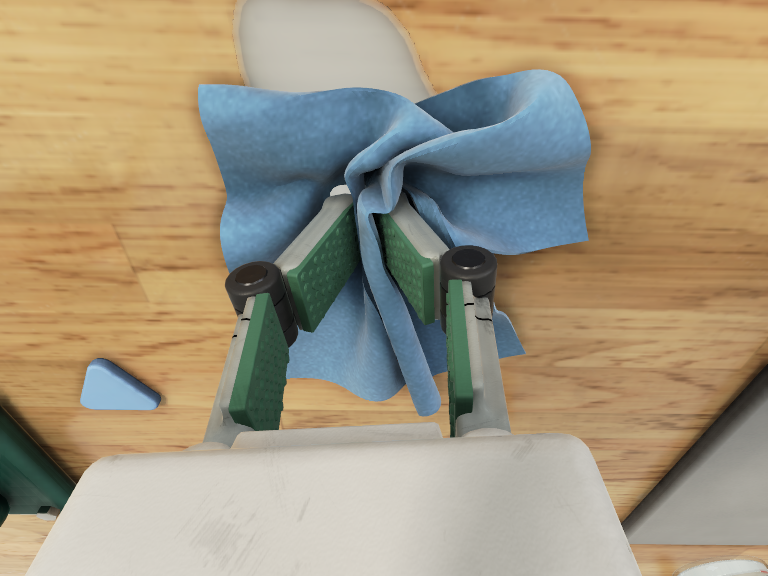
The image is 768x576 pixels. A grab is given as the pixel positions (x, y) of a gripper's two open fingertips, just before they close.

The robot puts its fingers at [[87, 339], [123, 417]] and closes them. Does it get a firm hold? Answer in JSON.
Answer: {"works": true}

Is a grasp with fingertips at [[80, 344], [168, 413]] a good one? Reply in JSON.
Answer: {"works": true}

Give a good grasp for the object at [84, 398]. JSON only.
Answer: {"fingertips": [[64, 362], [180, 407]]}

